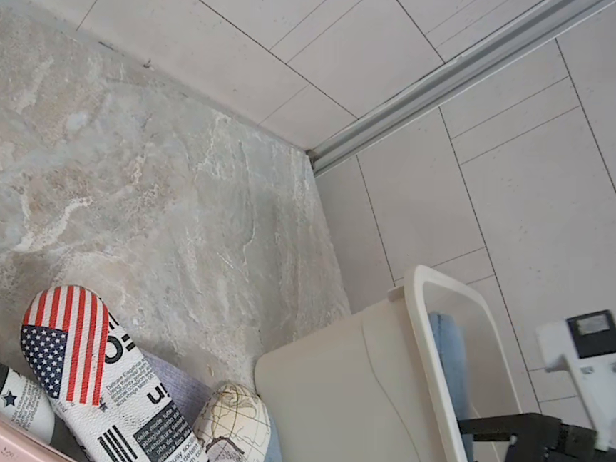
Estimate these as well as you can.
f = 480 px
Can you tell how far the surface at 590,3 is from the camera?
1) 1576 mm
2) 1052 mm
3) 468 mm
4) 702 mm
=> 4) 702 mm
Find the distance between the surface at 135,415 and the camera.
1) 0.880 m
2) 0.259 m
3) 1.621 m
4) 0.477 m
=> 2) 0.259 m
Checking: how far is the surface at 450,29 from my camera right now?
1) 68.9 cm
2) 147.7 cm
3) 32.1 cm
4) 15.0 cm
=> 1) 68.9 cm
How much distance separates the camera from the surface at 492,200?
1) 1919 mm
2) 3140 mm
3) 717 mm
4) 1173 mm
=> 3) 717 mm
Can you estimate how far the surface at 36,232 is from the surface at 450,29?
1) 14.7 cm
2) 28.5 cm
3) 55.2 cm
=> 3) 55.2 cm
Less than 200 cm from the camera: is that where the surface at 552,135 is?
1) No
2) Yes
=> 2) Yes
